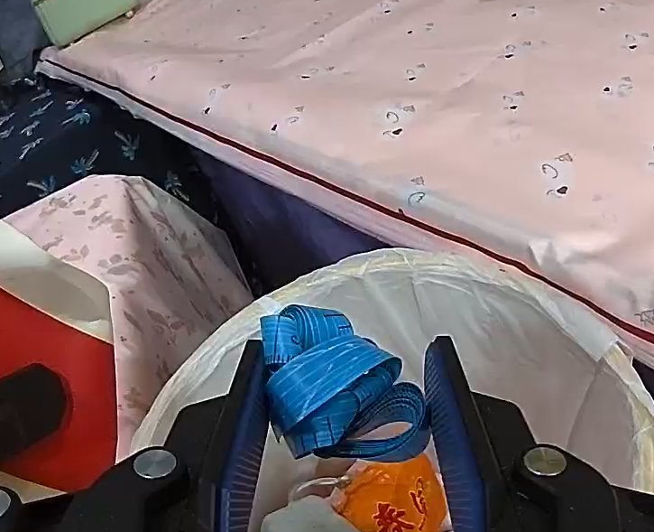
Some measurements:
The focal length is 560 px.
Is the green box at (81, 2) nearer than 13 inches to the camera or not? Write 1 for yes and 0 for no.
0
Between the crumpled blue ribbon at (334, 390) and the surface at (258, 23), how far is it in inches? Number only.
25.1
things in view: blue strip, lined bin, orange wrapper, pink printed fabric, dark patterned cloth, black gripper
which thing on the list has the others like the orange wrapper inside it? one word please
bin
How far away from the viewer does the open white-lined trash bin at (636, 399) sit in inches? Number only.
8.1
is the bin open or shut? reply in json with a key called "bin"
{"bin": "open"}
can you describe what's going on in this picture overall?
a black gripper with blue inner pads is holding a bundled-up blue strip over a bin with a pale plastic liner. there's some rubbish in the bin, including something orange. behind it are pink printed fabric with a dark red trim and some dark patterned cloth.
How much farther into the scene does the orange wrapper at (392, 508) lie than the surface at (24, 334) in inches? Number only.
8.3
